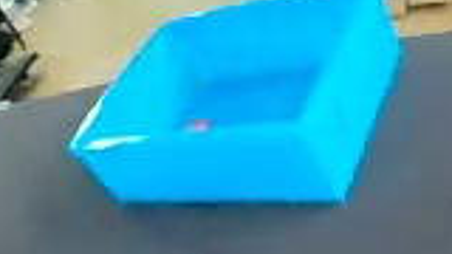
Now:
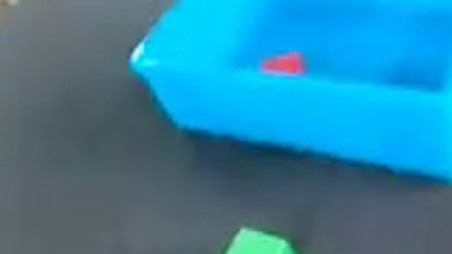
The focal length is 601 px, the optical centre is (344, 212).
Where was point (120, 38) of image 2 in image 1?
[67, 130]
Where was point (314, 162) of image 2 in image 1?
[228, 208]
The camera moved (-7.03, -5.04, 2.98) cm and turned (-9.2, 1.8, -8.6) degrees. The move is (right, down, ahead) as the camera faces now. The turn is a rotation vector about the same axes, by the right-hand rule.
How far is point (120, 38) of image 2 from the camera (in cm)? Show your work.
Same point in image 1: (67, 130)
Lens distortion: too large to triangulate
Depth ≈ 53.7 cm
